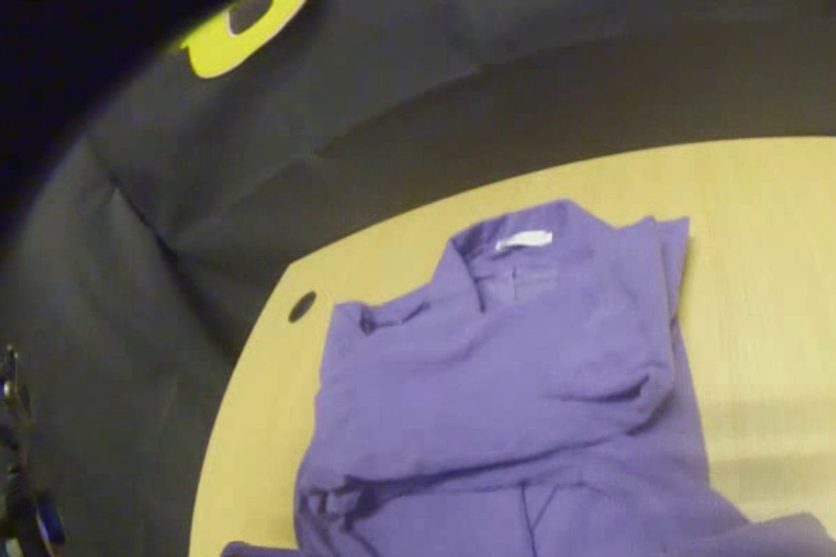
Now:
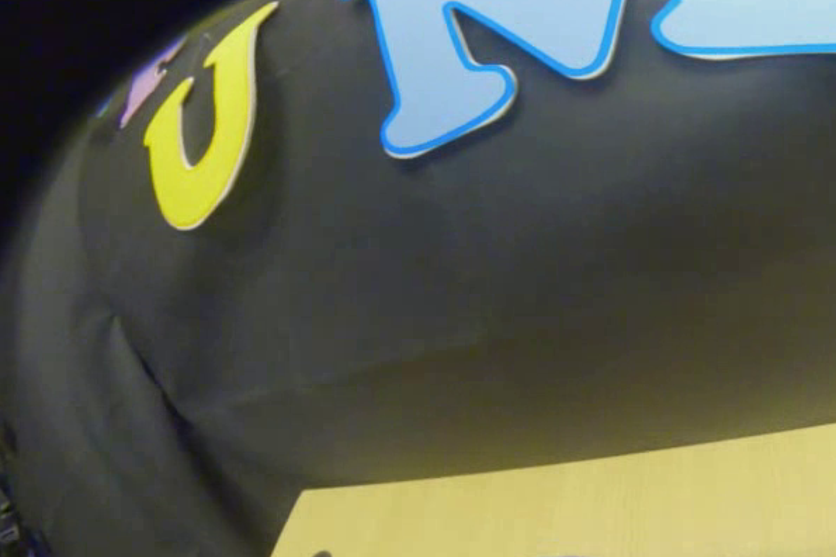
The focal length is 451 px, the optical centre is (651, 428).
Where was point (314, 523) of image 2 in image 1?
[301, 290]
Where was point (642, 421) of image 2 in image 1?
[599, 137]
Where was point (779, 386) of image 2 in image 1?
[710, 107]
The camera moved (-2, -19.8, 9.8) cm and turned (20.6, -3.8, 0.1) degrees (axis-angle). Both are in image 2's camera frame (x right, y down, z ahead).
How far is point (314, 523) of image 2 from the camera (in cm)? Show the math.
Match in image 1: (301, 290)
Lens distortion: too large to triangulate
Depth by eye ≈ 51.5 cm
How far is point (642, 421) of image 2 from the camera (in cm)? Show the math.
Match in image 1: (599, 137)
Lens distortion: too large to triangulate
Depth by eye ≈ 42.3 cm
